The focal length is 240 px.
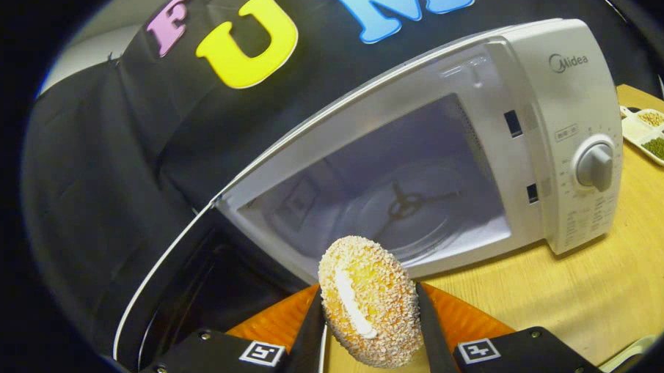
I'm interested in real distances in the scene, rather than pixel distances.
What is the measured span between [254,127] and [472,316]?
69.3 cm

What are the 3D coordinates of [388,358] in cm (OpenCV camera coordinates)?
(2.4, 9.9, 8.6)

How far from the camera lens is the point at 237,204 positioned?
24.4 centimetres

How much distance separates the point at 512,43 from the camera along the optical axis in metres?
0.077

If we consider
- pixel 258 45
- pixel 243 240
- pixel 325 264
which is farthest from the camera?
pixel 258 45

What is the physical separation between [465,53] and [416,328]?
0.580 ft

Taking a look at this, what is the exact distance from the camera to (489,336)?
5.9 centimetres

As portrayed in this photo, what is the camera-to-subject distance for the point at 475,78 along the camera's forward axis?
0.107 meters

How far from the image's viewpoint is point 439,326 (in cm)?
7.7

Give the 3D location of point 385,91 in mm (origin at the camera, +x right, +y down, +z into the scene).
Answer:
(31, -67, 131)

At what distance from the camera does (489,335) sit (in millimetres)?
60

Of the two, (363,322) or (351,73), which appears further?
(351,73)

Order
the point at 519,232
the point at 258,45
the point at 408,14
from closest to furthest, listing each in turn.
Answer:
the point at 519,232, the point at 408,14, the point at 258,45

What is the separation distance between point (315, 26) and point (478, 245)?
2.049 ft

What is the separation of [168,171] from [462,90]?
38.26 inches

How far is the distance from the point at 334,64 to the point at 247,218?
1.538 ft

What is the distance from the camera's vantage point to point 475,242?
0.212 meters

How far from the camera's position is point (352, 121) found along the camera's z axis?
0.150 metres

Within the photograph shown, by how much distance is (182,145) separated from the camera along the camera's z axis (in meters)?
0.730

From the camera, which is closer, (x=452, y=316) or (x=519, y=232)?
(x=452, y=316)

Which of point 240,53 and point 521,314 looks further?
point 240,53

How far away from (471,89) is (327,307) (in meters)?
0.168

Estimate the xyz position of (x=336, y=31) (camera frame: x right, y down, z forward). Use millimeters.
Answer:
(-8, -433, 460)
